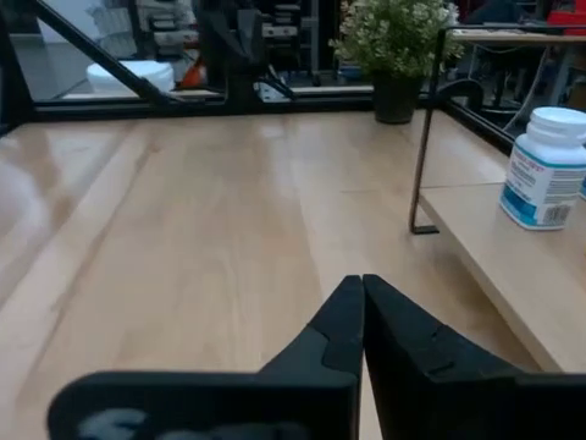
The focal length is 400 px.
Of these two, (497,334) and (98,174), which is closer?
(497,334)

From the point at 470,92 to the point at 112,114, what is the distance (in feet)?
2.10

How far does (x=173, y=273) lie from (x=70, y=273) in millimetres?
85

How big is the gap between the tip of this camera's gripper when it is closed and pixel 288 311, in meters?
0.19

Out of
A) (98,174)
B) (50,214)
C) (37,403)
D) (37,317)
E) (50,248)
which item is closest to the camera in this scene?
(37,403)

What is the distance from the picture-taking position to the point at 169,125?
66.0 centimetres

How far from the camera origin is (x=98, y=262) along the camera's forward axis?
349 mm

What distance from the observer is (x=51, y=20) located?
24.13 inches

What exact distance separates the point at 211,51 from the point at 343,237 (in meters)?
0.27

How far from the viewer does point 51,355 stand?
26.4cm

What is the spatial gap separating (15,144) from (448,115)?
2.262 feet

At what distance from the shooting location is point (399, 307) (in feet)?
0.27

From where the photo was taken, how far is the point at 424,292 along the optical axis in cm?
30.2

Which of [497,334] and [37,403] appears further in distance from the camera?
[497,334]

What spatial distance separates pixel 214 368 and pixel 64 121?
0.60 metres

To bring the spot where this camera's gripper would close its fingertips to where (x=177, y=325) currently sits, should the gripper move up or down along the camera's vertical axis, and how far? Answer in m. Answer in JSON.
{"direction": "down", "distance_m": 0.055}

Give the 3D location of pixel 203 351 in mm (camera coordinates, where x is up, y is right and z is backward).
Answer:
(-86, -58, -263)

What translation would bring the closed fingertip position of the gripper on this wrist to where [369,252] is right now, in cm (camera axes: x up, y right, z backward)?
(-0.9, 5.0, -24.2)

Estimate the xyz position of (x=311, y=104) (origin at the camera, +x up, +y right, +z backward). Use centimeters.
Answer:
(20.6, 3.5, -70.9)

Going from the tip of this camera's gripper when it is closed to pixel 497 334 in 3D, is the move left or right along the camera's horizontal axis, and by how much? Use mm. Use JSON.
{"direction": "right", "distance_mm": 124}

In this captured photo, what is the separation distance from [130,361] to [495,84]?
12.520 feet

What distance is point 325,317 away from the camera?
3.04 inches

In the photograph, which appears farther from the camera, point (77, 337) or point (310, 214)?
point (310, 214)

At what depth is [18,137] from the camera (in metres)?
0.62

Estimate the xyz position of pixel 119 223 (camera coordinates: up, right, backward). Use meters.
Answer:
(-0.003, -0.171, -0.403)

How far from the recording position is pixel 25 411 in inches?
9.10

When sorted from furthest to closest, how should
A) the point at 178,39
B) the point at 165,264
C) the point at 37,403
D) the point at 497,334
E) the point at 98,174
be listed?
1. the point at 98,174
2. the point at 178,39
3. the point at 165,264
4. the point at 497,334
5. the point at 37,403
